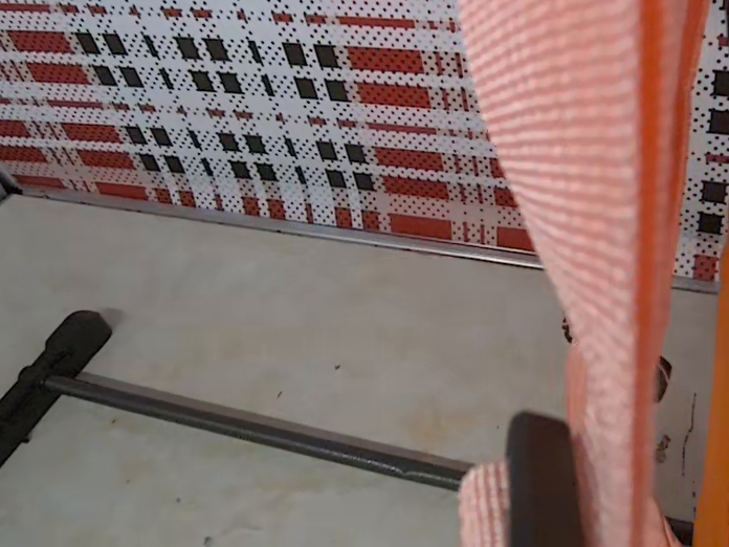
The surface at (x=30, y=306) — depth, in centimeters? about 74.1 centimeters
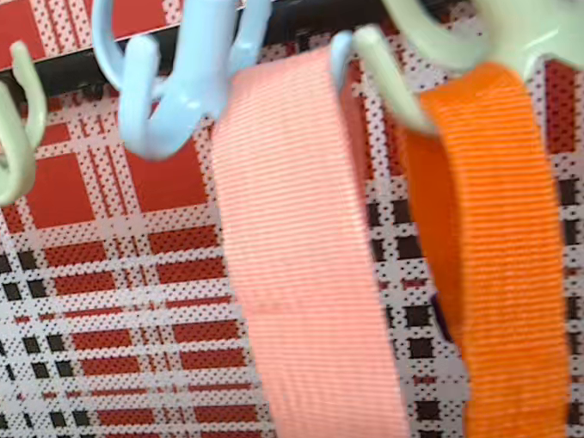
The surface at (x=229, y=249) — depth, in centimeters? about 16.6 centimeters
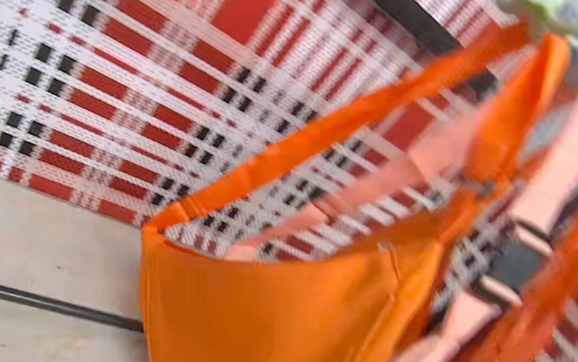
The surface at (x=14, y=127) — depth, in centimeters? about 58.6 centimeters
